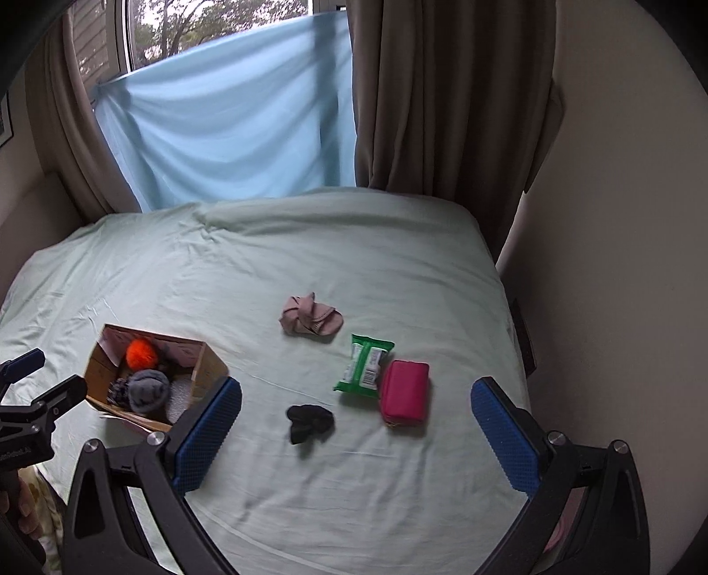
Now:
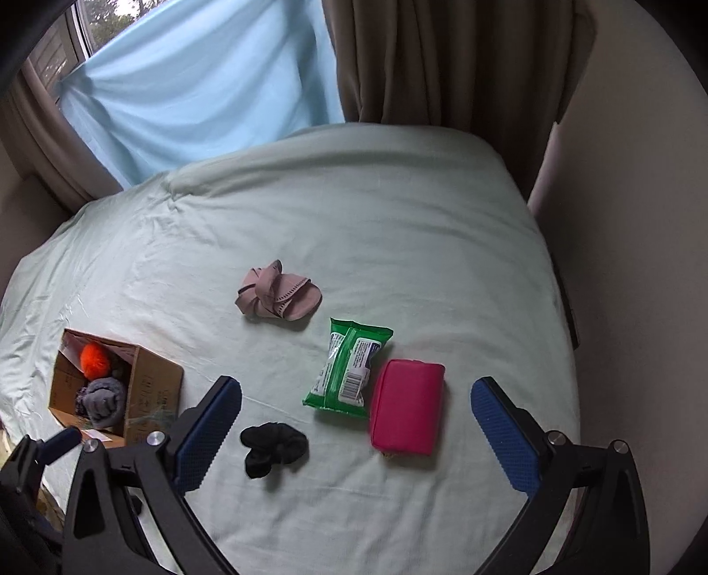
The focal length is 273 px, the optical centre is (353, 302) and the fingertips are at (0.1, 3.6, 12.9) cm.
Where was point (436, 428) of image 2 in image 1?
[425, 404]
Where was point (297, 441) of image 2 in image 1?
[328, 416]
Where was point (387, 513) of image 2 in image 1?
[392, 469]
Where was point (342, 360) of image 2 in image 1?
[361, 360]
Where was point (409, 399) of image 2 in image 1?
[407, 384]
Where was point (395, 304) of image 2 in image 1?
[396, 328]
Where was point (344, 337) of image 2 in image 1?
[362, 346]
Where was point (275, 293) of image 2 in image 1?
[312, 315]
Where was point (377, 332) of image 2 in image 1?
[384, 344]
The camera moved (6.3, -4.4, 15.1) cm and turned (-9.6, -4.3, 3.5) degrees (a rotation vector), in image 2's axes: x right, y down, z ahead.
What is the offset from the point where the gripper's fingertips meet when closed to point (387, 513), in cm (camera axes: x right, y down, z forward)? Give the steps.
Same point in image 1: (392, 469)
Lens distortion: too large to triangulate
Depth ~ 22.8 cm
Right of the camera ~ 3.7 cm
Down from the camera ~ 23.0 cm
From the fingertips = (right, down, depth) - fingertips = (3.7, 23.0, 22.8) - (0.1, 3.6, 12.9) = (3.6, 19.4, 9.9) cm
Between the fingers? no
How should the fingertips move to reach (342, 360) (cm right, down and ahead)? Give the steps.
Same point in image 1: (361, 360)
Lens distortion: small
Corrected for the turn = (361, 360) rotated by (9.6, 4.3, -3.5) degrees = (383, 312)
Disparity in y = 312 - 360 = -48 px
Pixels from centre = 312 - 302 = 10 px
Depth = (focal length * move down - pixels from centre * move ahead) / disparity = (273 * (-4.4) - 10 * 15.1) / (-48) = (-1201.2 - 151) / (-48) = -1352.2 / (-48) = 28.2 cm
Right of the camera = (x - centre x) * depth / focal length = (342 - 353) * 28.2 / 273 = -1.1 cm
Down from the camera = (y - centre y) * depth / focal length = (360 - 302) * 28.2 / 273 = 6.0 cm
From the fingertips = (right, down, depth) - fingertips = (-1.1, 6.0, 28.2) - (0.1, 3.6, 12.9) = (-1.2, 2.4, 15.3) cm
Between the fingers? no
